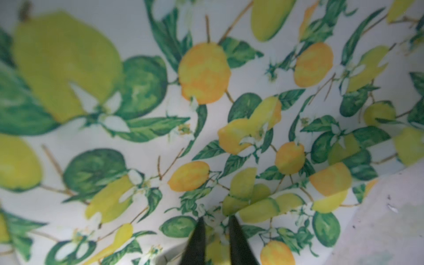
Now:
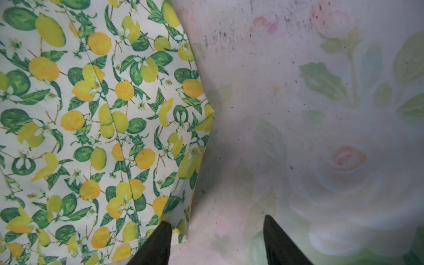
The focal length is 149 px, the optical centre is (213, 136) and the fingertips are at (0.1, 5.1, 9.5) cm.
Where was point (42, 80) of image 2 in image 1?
[188, 98]
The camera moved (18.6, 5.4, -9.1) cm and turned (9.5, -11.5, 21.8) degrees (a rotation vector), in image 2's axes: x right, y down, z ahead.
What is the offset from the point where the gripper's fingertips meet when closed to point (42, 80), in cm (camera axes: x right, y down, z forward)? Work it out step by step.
Match in image 1: (188, 98)
Lens distortion: small
With the camera's turn undone = (188, 98) rotated by (-9.5, 11.5, -21.8) degrees = (211, 129)
Parallax in x = 211 - 42 = 169 px
Pixels from centre = 211 - 213 = -2 px
Depth = (focal length * move right - pixels from centre * move ahead) / parallax = (149 * 18.6 - (-2) * (-9.1)) / 169 = (2771.4 - 18.2) / 169 = 2753.2 / 169 = 16.3 cm
Right of the camera ~ -18.7 cm
Down from the camera ~ -5.7 cm
Offset = (right, down, depth) - fingertips = (-18.7, -5.7, 16.3) - (0.1, 5.1, 9.5) = (-18.8, -10.8, 6.8) cm
Between the fingers? no
